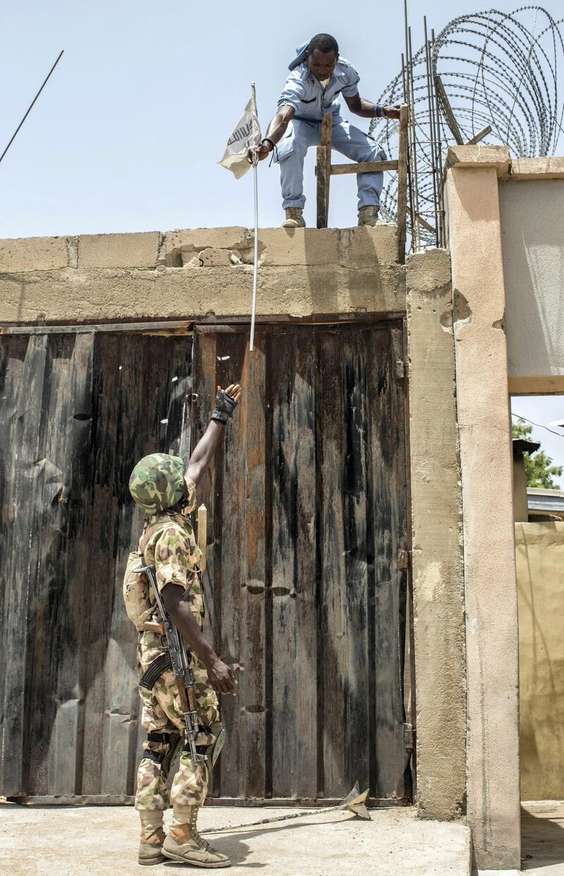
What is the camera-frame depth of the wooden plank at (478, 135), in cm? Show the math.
Edge pixels: (466, 145), (490, 125)
Real span parallel to the image plane ≈ 19.8 cm
Span in the image = sqrt((490 - 466)^2 + (145 - 125)^2) = 31 px
Focal length ≈ 890 px
Distance from the camera = focal length * real span / span in the image = 890 * 19.8 / 31 = 568.5 cm
